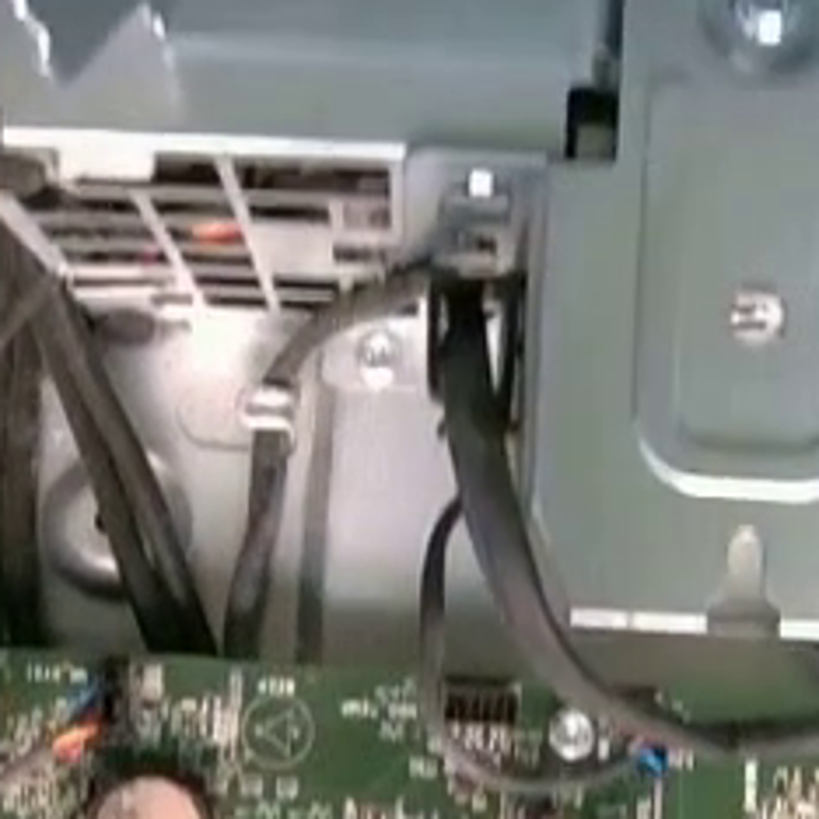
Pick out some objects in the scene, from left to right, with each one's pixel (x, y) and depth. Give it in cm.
- black cable: [134, 512]; 25.3 cm
- black cable: [246, 607]; 25.4 cm
- metal screw: [379, 351]; 25.3 cm
- black cable: [460, 757]; 23.8 cm
- metal screw: [572, 736]; 23.9 cm
- metal screw: [757, 316]; 15.8 cm

